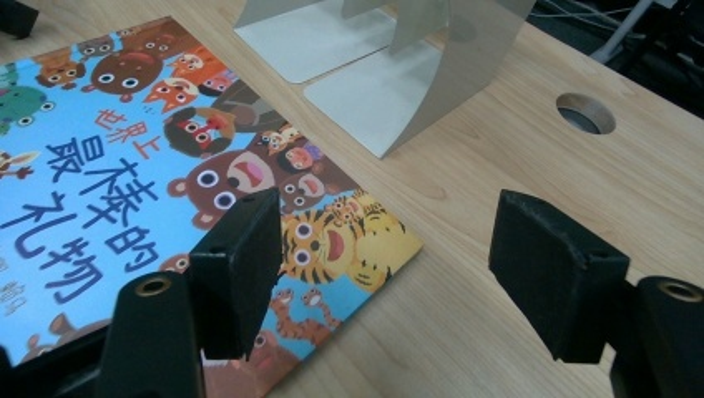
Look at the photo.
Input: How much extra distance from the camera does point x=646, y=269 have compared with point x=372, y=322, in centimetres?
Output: 3.8
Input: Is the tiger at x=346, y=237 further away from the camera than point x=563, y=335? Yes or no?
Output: yes
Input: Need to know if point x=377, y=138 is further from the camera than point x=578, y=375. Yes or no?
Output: yes
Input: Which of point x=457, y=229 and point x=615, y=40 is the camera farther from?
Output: point x=615, y=40
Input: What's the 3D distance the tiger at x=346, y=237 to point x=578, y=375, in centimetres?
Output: 13.4
